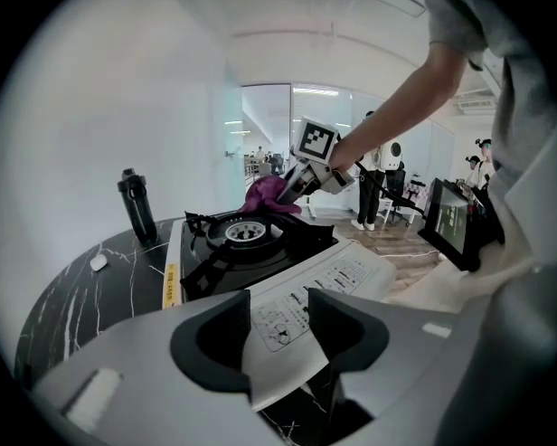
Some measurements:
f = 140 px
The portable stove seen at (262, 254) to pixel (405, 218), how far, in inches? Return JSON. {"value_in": 135.4}
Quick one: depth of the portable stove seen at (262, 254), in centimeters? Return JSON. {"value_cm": 17.6}
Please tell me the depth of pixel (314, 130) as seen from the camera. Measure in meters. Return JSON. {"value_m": 0.197}
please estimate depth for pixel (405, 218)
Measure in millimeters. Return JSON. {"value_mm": 2279}
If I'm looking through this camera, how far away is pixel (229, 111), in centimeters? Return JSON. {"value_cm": 159.1}
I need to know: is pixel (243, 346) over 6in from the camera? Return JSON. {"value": false}
